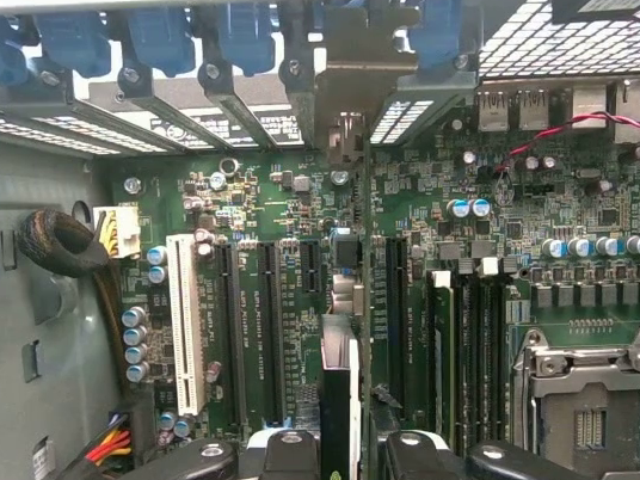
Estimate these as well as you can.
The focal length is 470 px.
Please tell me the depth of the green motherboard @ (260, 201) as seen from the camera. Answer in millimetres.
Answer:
228 millimetres
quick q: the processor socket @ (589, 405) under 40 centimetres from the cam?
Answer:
Yes
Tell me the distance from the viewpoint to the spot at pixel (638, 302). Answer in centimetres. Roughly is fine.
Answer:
22 centimetres
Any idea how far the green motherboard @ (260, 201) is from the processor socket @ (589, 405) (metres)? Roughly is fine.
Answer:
0.19 metres
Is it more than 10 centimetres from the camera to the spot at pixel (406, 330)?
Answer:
Yes
